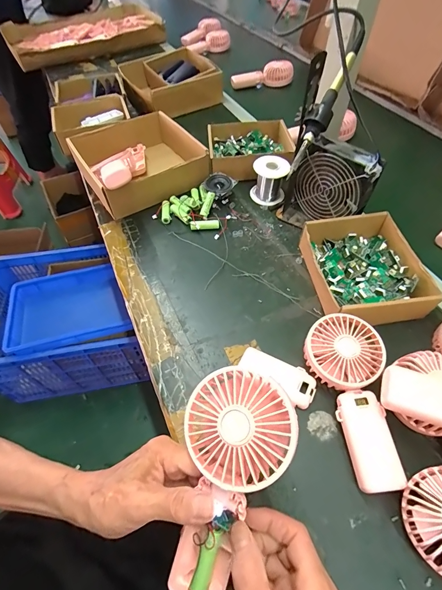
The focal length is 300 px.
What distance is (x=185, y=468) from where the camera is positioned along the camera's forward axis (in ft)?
0.84

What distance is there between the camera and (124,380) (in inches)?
41.38

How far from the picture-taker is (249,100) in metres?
0.93

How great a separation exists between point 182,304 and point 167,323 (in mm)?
36

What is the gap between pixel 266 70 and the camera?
862 mm

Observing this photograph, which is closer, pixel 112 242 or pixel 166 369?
pixel 166 369

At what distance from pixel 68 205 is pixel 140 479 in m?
1.44

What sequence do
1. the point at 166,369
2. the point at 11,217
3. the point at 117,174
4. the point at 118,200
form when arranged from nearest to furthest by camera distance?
1. the point at 166,369
2. the point at 117,174
3. the point at 118,200
4. the point at 11,217

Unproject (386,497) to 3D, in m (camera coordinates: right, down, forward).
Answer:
(0.168, 0.206, 0.309)

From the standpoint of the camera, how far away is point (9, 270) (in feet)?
3.43

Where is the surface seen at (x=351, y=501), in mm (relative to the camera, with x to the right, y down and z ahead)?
(132, 209, 306)

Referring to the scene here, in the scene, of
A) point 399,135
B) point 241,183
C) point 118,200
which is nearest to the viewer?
point 118,200

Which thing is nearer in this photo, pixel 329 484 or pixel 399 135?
pixel 329 484

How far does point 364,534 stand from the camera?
11.48 inches

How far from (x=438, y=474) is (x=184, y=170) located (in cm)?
54.6

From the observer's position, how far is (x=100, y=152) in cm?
65.2

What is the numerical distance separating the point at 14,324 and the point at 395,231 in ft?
3.24

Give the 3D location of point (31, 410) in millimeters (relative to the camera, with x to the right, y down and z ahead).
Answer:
(-622, 380, 994)

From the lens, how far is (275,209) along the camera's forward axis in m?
0.56

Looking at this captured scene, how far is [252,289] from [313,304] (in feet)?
0.30

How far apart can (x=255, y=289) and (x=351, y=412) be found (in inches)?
8.15

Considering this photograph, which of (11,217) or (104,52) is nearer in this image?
(104,52)

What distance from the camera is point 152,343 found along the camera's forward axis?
412 mm
